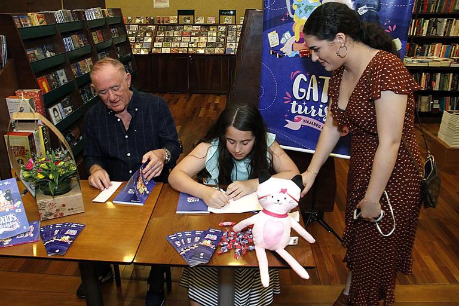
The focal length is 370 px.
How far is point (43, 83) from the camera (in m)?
2.984
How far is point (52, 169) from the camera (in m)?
1.447
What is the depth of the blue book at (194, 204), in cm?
157.4
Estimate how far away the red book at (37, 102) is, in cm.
262.4
